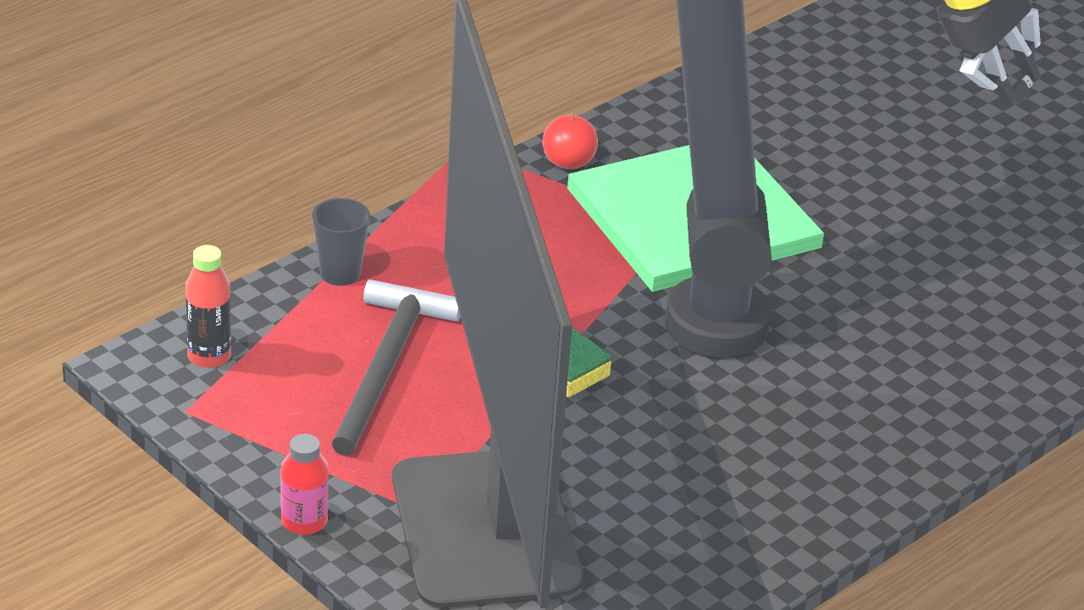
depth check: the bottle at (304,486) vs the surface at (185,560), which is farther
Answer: surface at (185,560)
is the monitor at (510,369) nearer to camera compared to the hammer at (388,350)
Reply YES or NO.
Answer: YES.
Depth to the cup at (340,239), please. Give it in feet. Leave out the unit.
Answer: 10
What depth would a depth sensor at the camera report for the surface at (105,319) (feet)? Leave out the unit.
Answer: 13
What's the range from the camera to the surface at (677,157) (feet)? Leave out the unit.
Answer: 11
